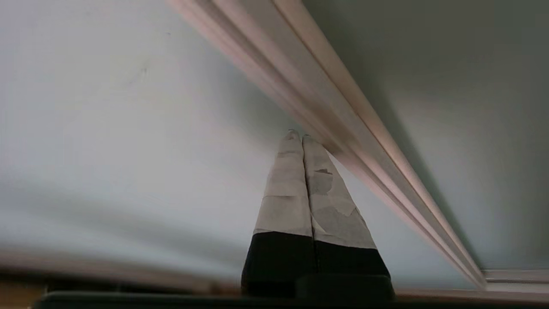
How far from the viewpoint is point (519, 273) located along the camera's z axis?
1.824 ft

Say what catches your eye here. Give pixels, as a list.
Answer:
- glass (129, 107)

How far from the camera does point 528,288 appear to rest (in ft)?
1.815

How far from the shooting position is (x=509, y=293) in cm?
56.2
